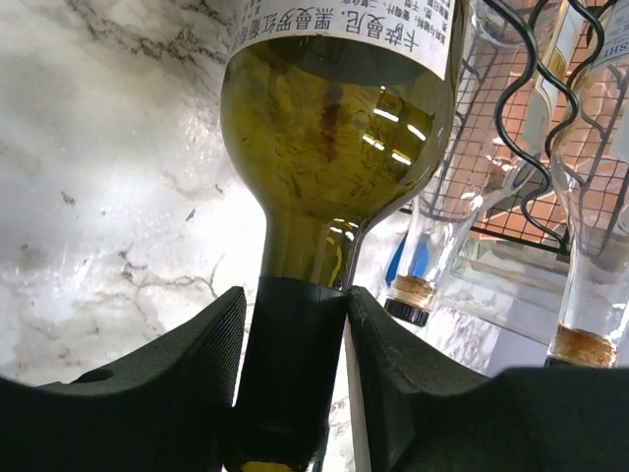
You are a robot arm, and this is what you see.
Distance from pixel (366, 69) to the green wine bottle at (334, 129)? approx. 17mm
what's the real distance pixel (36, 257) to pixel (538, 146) approx. 270mm
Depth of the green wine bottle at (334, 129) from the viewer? approx. 114mm
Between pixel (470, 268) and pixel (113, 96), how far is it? approx. 448mm
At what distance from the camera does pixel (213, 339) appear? approx. 101mm
